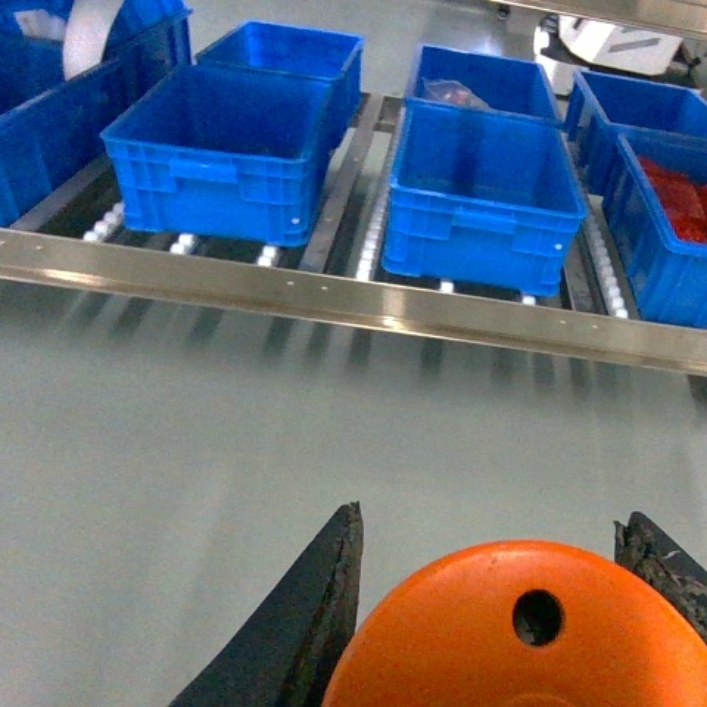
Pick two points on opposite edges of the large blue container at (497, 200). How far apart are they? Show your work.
Actual span ≈ 32.0 cm
Edge pixels: (391, 185), (585, 214)
Span in pixels = √((585 − 391)² + (214 − 185)²) = 196 px
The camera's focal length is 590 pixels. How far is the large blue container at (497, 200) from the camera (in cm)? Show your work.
Distance = focal length × actual span ÷ span in pixels = 590 × 32.0 ÷ 196 = 96.3 cm
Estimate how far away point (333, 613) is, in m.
0.06
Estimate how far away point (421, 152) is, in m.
1.32
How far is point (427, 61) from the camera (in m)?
1.63
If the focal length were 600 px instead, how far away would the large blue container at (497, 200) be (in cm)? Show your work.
Distance = focal length × actual span ÷ span in pixels = 600 × 32.0 ÷ 196 = 98.0 cm
